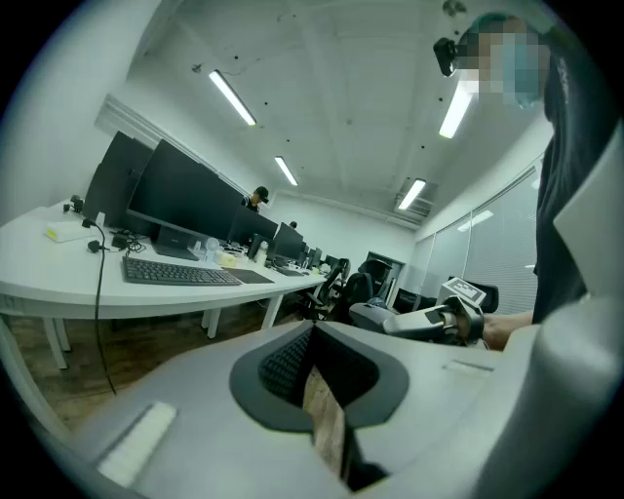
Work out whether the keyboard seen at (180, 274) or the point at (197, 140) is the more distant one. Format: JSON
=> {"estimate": "point at (197, 140)"}
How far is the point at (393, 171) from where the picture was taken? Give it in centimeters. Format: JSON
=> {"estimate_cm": 305.9}
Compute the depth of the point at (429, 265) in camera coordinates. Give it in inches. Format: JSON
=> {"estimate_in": 99.0}
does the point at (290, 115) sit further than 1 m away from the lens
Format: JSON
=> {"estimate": true}
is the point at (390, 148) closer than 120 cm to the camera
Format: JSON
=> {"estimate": false}
